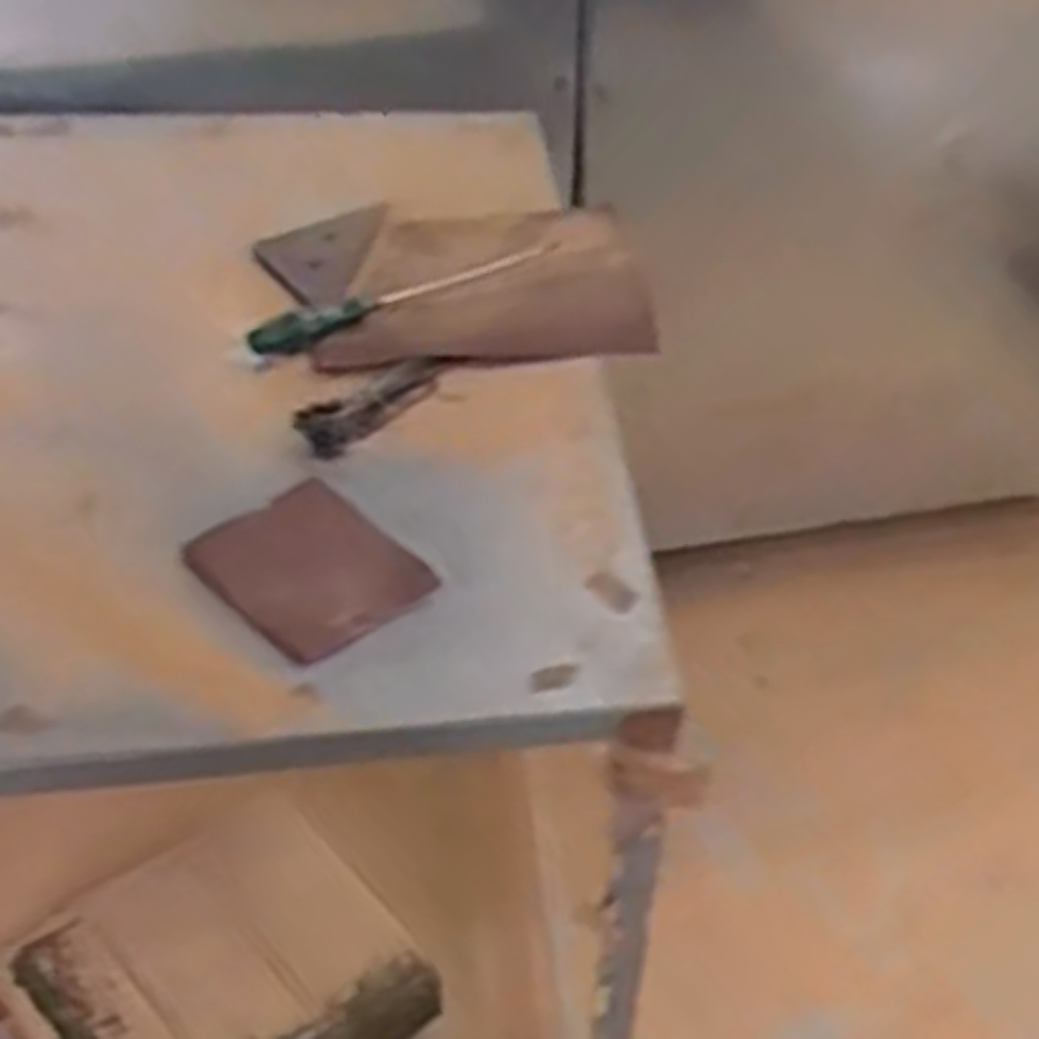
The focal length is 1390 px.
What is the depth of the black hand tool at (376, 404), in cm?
104.8
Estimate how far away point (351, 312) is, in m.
1.128
